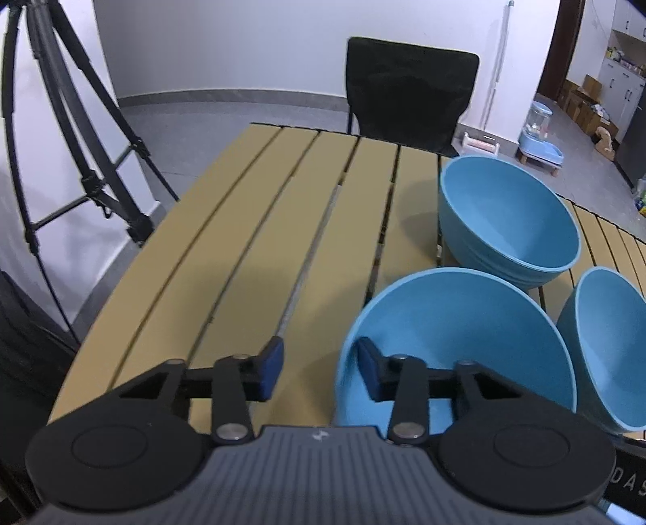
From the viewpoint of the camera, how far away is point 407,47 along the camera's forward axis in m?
0.550

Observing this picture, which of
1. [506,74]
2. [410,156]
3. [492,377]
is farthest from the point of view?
[506,74]

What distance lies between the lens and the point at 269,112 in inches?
61.94

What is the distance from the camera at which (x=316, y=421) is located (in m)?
0.192

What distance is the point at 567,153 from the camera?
5.117 ft

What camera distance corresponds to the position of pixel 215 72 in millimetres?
1533

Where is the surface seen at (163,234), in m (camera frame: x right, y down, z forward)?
(-0.174, -0.040, 0.294)

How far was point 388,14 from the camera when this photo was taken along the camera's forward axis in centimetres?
102.3

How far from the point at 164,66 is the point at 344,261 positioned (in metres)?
2.208

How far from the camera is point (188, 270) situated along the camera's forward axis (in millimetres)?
266

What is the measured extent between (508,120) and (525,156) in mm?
228

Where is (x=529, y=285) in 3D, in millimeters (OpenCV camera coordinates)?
(168, 12, 205)

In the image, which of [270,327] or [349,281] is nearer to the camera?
[270,327]

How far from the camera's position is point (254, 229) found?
0.298 meters

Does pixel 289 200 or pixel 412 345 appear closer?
pixel 412 345

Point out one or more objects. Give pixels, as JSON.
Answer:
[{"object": "large bowl", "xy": [610, 347]}]

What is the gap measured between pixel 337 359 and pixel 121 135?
863mm

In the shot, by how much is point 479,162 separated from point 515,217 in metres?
0.075
